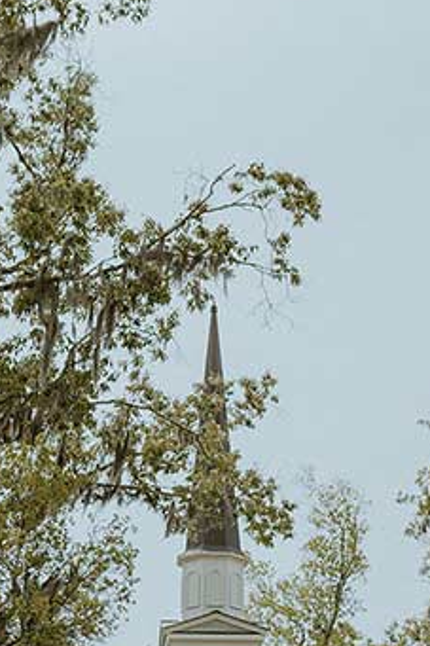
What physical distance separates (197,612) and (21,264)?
18.6m

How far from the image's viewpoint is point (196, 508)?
17.2m

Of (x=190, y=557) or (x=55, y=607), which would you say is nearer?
(x=55, y=607)

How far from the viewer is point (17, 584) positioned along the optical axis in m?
18.3

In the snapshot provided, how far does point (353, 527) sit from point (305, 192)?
103ft

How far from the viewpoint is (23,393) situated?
52.9 feet

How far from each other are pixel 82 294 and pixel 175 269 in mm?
1153

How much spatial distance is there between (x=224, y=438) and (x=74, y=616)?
10.8ft

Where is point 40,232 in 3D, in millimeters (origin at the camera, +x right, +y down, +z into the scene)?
(-1997, -1032, 15872)

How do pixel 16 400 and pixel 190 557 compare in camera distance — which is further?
pixel 190 557

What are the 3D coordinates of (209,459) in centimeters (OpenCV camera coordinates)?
(-7, 170, 1707)

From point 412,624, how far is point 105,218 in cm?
2928

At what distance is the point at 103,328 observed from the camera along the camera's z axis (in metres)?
16.0

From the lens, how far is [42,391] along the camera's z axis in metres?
15.9

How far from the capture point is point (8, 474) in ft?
58.5

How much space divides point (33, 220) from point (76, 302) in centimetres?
104

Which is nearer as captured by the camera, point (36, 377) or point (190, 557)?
point (36, 377)

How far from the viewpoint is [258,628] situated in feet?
106

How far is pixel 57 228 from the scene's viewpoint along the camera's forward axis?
1603 centimetres

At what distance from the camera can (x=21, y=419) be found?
16156 millimetres

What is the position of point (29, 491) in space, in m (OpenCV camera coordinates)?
(-2.36, 2.14, 17.31)
